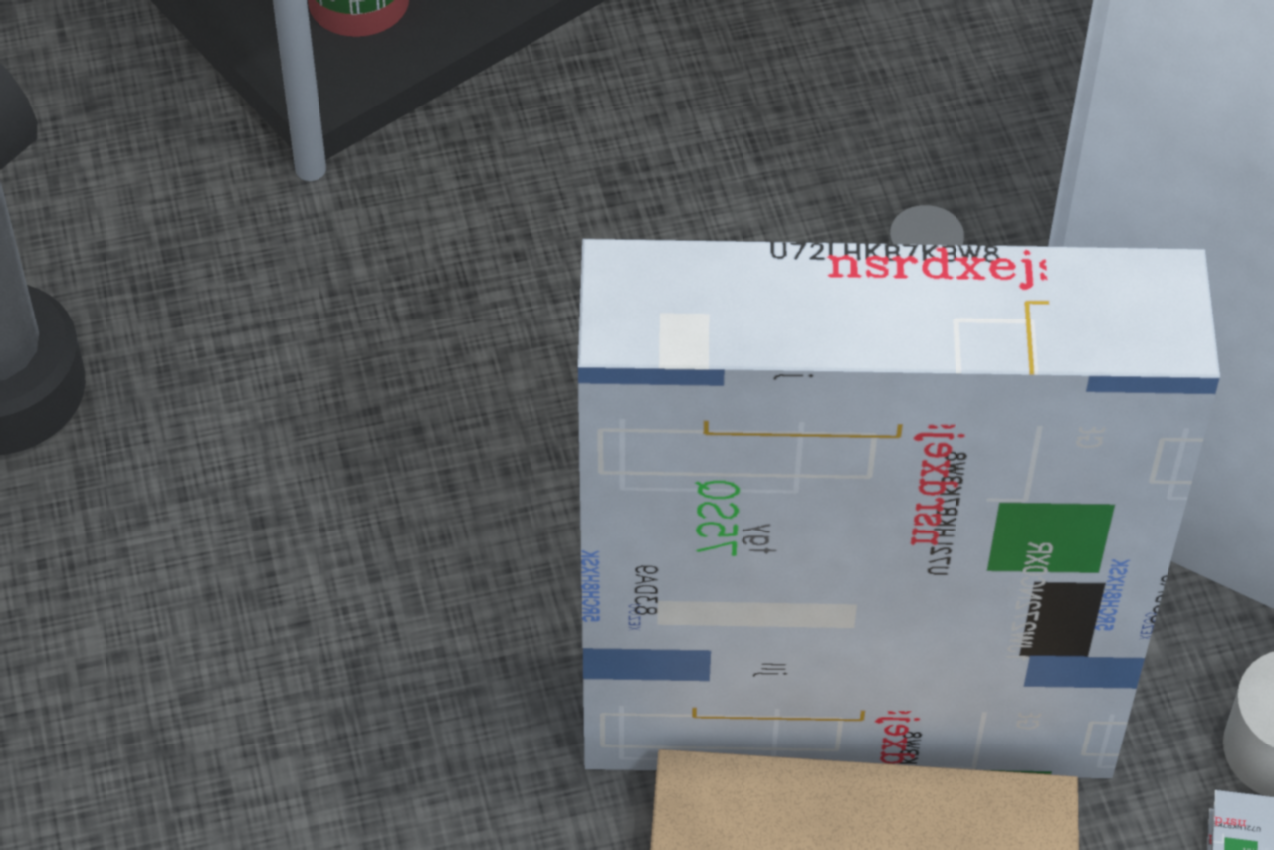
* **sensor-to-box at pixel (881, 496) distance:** 106.3 cm
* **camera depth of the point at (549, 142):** 141.8 cm
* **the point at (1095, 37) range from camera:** 108.4 cm
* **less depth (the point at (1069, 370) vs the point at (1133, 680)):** the point at (1069, 370)
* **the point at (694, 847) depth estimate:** 117.3 cm
